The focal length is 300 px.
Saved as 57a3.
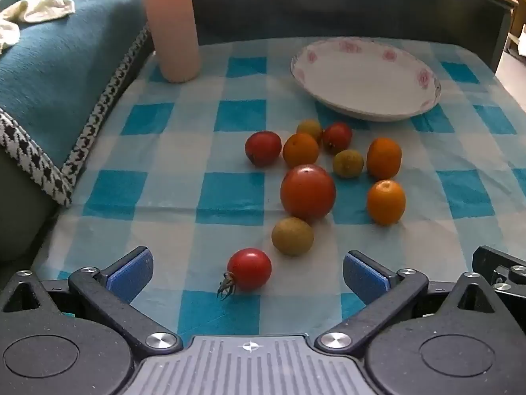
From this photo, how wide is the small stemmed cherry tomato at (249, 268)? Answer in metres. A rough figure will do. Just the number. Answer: 0.03
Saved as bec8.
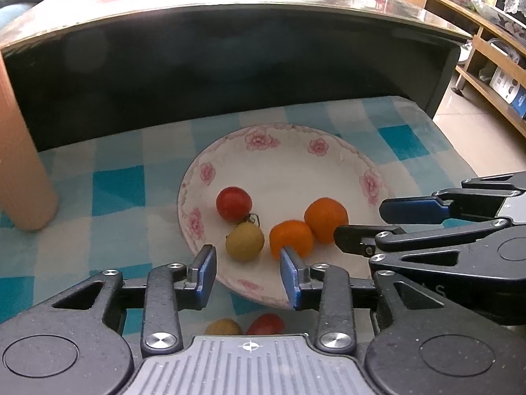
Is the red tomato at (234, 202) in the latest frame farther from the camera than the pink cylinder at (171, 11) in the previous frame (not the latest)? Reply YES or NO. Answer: NO
